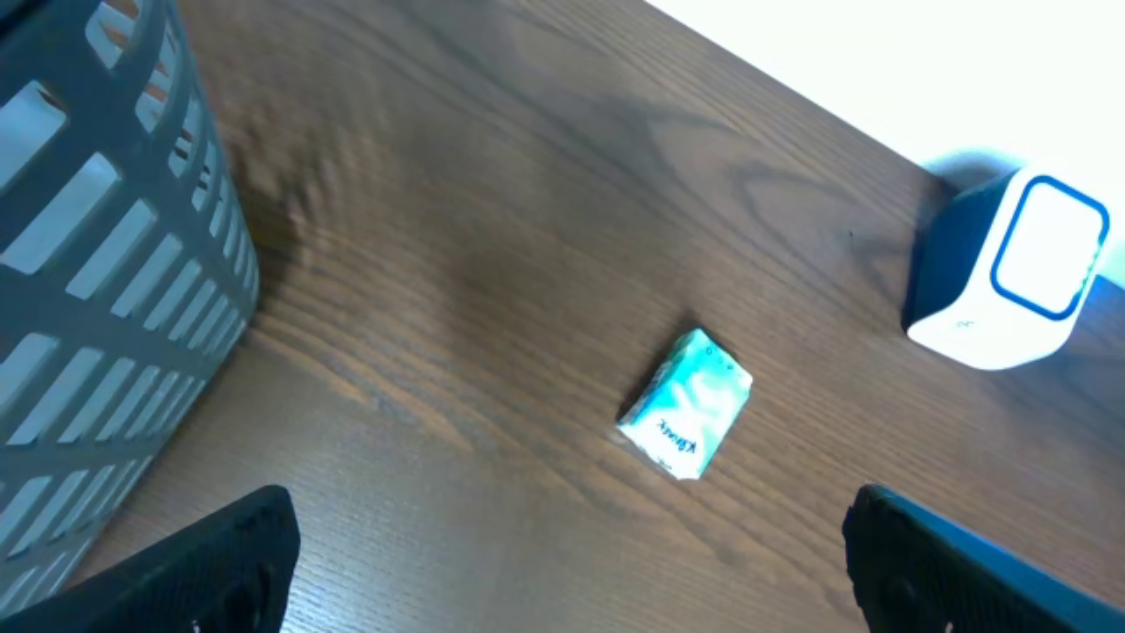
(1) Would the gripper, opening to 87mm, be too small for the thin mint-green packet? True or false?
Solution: False.
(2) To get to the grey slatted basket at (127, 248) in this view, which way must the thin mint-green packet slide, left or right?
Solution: Left.
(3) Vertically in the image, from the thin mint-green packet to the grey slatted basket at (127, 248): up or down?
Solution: Up.
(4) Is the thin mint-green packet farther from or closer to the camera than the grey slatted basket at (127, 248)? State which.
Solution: Farther.
